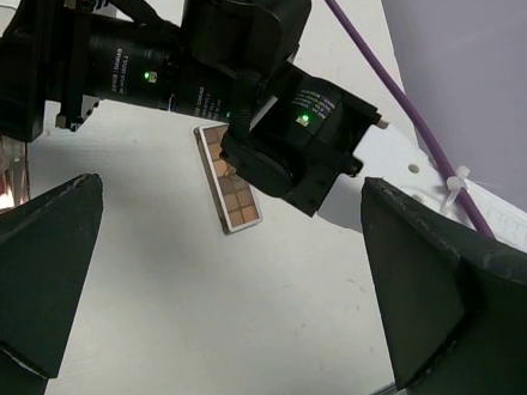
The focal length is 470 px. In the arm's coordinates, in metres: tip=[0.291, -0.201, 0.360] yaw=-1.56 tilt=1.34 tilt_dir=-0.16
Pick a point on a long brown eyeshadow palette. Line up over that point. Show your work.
Long brown eyeshadow palette: at (235, 200)
Going straight down, the gripper lands at: (4, 274)
Offset right in the image ~ 0.232 m
Offset up in the image ~ 0.101 m
Image right, in the arm's axes = (cos(yaw), sin(yaw)) = (cos(-1.56), sin(-1.56)) = (0.011, -1.000)
Image up, in the arm's axes = (-sin(yaw), cos(yaw)) = (1.000, 0.011)
Move = offset right * image right + offset up * image up = 0.232 * (0.011, -1.000) + 0.101 * (1.000, 0.011) = (0.104, -0.231) m
New position = tip + move = (0.291, -0.201) + (0.104, -0.231) = (0.395, -0.432) m
Distance to move = sqrt(0.104**2 + (-0.231)**2) = 0.253 m
Lined up already (within 0.02 m)? 0.253 >= 0.02, so no
